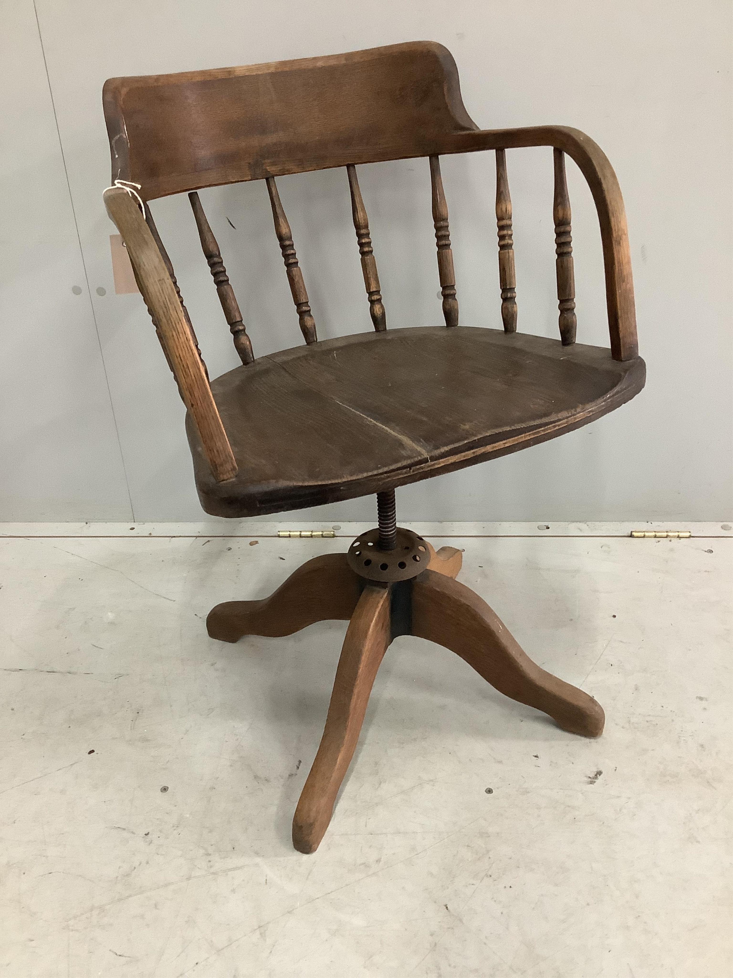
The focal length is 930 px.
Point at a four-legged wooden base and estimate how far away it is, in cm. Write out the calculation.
Position in the image: (370, 645)
Edges: (209, 633), (599, 706)
Span in pixels = sqrt((599 - 209)^2 + (706 - 633)^2) = 397 px
True span ≈ 47.9 cm
Depth = focal length * true span / span in pixels = 930 * 47.9 / 397 = 112.2 cm
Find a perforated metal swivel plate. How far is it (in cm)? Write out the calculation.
Position in the image: (388, 559)
Edges: (346, 557), (429, 555)
Span in pixels = sqrt((429 - 346)^2 + (557 - 555)^2) = 83 px
True span ≈ 10.2 cm
Depth = focal length * true span / span in pixels = 930 * 10.2 / 83 = 114.3 cm
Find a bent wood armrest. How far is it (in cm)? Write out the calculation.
Position in the image: (172, 329)
Edges: (116, 188), (228, 478)
Span in pixels = sqrt((228 - 116)^2 + (478 - 188)^2) = 311 px
True span ≈ 27.6 cm
Depth = focal length * true span / span in pixels = 930 * 27.6 / 311 = 82.5 cm
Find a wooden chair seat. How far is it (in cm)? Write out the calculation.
Position in the image: (399, 413)
Edges: (191, 448), (641, 362)
Span in pixels = sqrt((641 - 191)^2 + (448 - 362)^2) = 458 px
True span ≈ 47.9 cm
Depth = focal length * true span / span in pixels = 930 * 47.9 / 458 = 97.3 cm
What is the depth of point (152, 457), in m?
1.551
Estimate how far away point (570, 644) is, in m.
1.265
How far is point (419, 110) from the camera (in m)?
1.149
